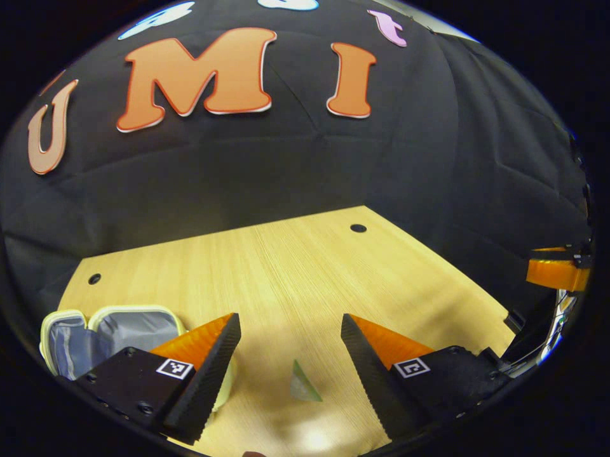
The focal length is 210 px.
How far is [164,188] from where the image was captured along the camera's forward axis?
442 mm

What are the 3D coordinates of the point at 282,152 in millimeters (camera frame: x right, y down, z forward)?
(-59, -242, 526)

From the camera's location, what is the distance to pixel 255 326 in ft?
1.114

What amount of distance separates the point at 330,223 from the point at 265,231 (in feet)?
0.759

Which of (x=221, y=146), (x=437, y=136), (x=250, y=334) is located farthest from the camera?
(x=437, y=136)

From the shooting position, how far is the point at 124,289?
0.353m

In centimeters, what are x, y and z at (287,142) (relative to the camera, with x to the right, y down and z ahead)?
(-4.4, -26.9, 51.2)

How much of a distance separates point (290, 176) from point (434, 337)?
0.609 metres

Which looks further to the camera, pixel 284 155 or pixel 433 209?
pixel 433 209

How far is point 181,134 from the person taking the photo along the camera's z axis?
0.372 m

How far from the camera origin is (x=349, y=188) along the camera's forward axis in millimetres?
716

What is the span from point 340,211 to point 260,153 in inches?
17.21

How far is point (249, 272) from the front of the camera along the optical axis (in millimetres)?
478

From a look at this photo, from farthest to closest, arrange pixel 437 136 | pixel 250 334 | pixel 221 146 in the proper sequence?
pixel 437 136
pixel 221 146
pixel 250 334

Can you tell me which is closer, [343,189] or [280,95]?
[280,95]

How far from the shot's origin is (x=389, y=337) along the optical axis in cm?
10.3

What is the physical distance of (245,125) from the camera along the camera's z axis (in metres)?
0.430

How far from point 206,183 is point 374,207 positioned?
2.111ft

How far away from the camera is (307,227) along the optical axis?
0.687 m

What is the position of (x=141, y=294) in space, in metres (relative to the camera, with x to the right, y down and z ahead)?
(-0.401, 0.187, 0.357)

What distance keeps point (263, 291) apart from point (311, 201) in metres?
0.393

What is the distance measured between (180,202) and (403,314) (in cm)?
64.8

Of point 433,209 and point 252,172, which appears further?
point 433,209
